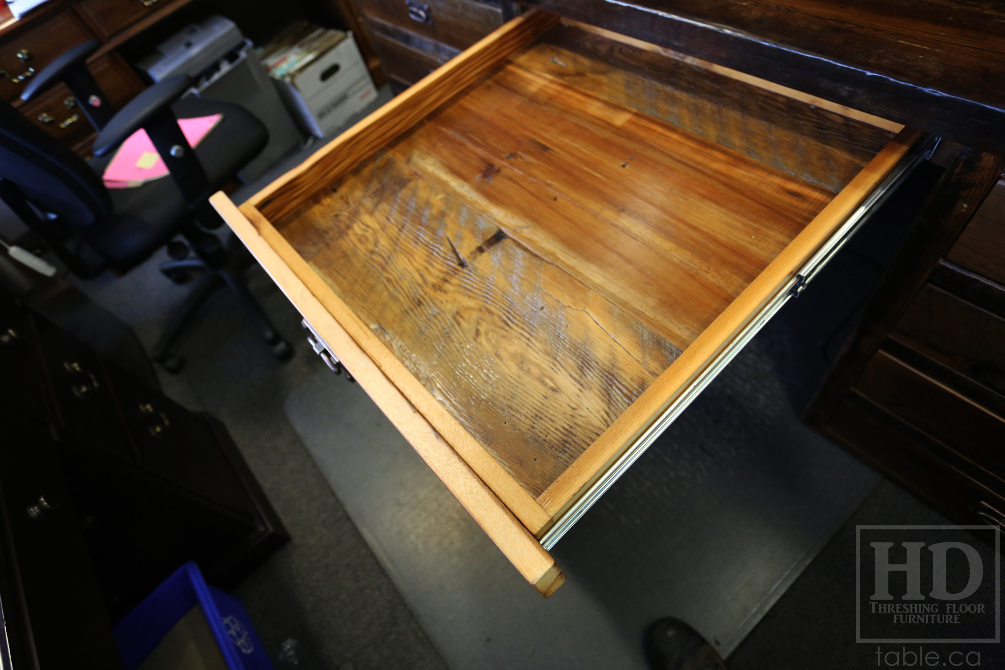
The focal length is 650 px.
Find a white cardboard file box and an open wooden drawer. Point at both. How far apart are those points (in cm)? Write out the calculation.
White cardboard file box: pixel (318, 75), depth ≈ 174.9 cm
Open wooden drawer: pixel (559, 251), depth ≈ 74.6 cm
Difference in the image plane ≈ 82.1 cm
Depth difference = 174.9 − 74.6 = 100.3 cm
Straight-line distance = √(difference in the image plane² + depth difference²) = √(82.1² + 100.3²) = 129.6 cm
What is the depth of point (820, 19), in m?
0.702
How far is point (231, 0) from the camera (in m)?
1.720
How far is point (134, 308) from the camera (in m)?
1.613
